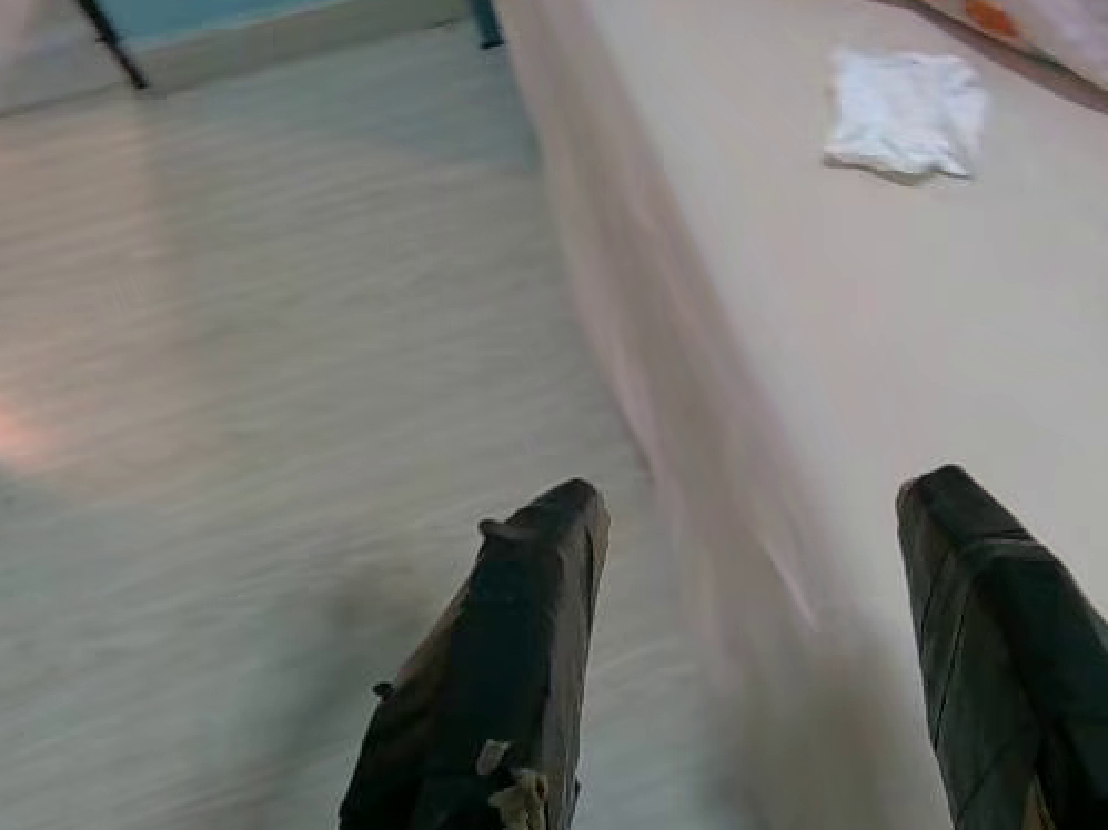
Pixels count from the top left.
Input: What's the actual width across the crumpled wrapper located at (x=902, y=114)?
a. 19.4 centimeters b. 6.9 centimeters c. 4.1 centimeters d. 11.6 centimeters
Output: b
